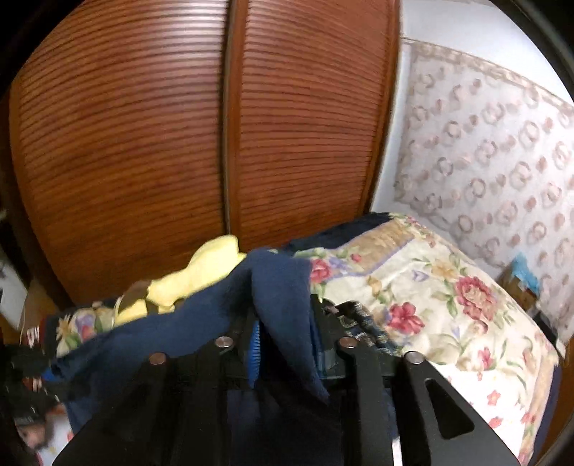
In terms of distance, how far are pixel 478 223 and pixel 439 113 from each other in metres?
0.62

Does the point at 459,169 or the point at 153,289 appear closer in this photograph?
the point at 153,289

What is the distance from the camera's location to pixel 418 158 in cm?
103.6

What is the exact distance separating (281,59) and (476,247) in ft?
4.13

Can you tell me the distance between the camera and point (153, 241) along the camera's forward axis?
49.5 centimetres

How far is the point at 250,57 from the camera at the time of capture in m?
0.37

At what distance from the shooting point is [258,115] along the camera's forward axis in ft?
1.57

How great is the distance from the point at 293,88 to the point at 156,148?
377 millimetres

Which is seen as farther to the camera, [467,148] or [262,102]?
[467,148]

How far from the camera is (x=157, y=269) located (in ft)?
1.77

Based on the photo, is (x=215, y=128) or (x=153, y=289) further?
(x=215, y=128)

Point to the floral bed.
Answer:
(448, 298)

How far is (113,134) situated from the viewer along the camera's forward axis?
12.11 inches

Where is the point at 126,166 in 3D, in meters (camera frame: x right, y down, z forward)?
(-0.347, -0.169, 0.364)

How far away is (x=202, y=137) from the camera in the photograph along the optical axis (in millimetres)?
440

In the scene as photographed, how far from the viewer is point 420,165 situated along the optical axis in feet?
3.42

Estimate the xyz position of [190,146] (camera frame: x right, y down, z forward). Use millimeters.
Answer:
(-221, -224, 435)

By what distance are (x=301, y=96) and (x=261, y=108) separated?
0.13m
